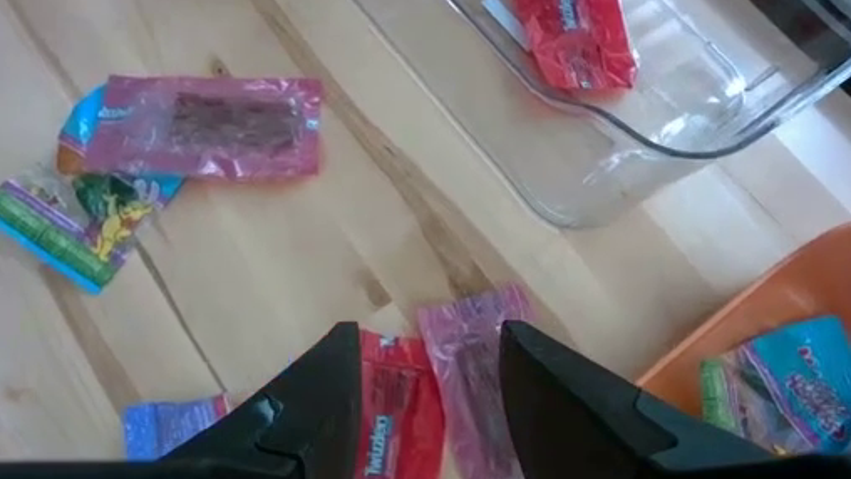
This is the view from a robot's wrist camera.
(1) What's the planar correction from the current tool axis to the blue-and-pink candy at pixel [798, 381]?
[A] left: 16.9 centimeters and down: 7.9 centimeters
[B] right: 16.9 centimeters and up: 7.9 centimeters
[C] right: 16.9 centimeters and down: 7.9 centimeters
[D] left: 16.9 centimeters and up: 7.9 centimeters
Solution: C
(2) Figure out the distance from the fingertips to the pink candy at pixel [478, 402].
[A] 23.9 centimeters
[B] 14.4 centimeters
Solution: B
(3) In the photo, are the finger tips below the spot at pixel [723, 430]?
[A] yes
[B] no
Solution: B
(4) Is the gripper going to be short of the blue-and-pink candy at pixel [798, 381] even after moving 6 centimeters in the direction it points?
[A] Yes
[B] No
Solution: A
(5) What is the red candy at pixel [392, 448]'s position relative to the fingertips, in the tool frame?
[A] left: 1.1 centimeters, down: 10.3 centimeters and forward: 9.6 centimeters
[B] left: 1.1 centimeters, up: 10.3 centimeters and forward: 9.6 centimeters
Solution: A
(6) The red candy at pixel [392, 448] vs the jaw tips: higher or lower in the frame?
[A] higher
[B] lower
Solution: B
